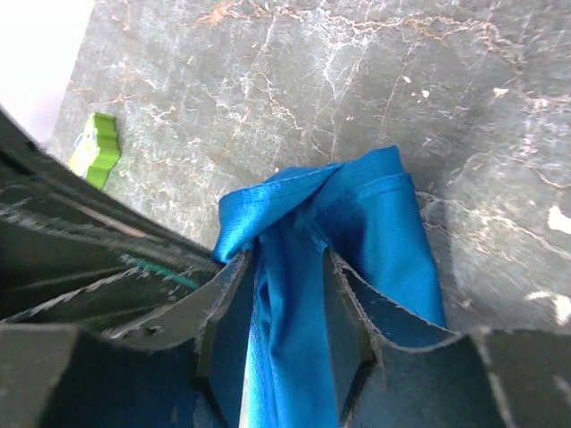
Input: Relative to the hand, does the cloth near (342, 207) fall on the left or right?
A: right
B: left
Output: A
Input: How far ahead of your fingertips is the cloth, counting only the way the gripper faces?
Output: 0.9 cm
